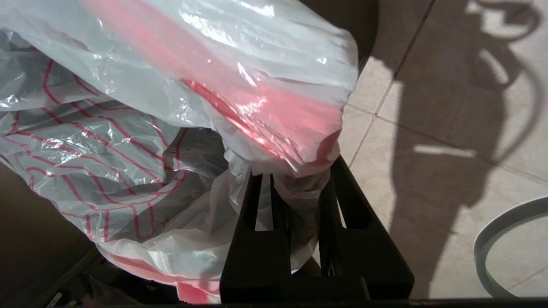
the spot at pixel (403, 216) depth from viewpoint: 16.9 inches
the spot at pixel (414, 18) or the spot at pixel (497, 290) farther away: The spot at pixel (497, 290)
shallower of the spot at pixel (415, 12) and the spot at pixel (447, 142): The spot at pixel (415, 12)
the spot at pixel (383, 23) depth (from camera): 11.9 inches
